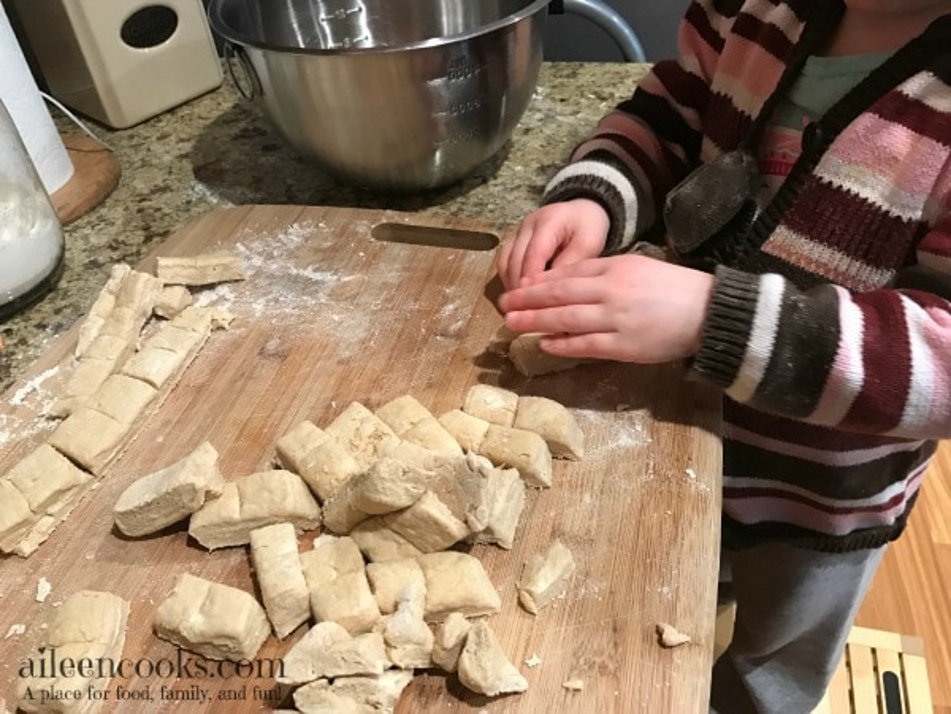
Prompt: How far from the camera would you say the knit sweater cuff at (728, 326) is?
A) 19.9 inches B) 40.1 inches C) 28.2 inches D) 14.0 inches
Response: C)

Prompt: How far from the camera would you say the spot at (162, 197) is?
A) 74.4 inches B) 12.8 inches C) 23.1 inches D) 41.4 inches
Response: D)

Prompt: How far from the camera would you say the spot at (427, 565) is?
A) 27.9 inches B) 4.1 inches C) 7.8 inches D) 14.8 inches
Response: A)

Prompt: How far from the camera would you say the spot at (349, 321) is?
A) 34.0 inches B) 23.0 inches
Response: A)

Prompt: How far from the camera would you say the spot at (498, 584) is?
A) 17.2 inches B) 27.9 inches C) 10.5 inches
Response: B)

Prompt: Distance, the knit sweater cuff at (728, 326) to the spot at (162, 197)?
A) 21.1 inches B) 13.2 inches
Response: A)

Prompt: In the actual world, the spot at (427, 565) is how far from the spot at (349, 321)?
A) 12.9 inches B) 5.7 inches C) 3.8 inches D) 8.6 inches
Response: D)

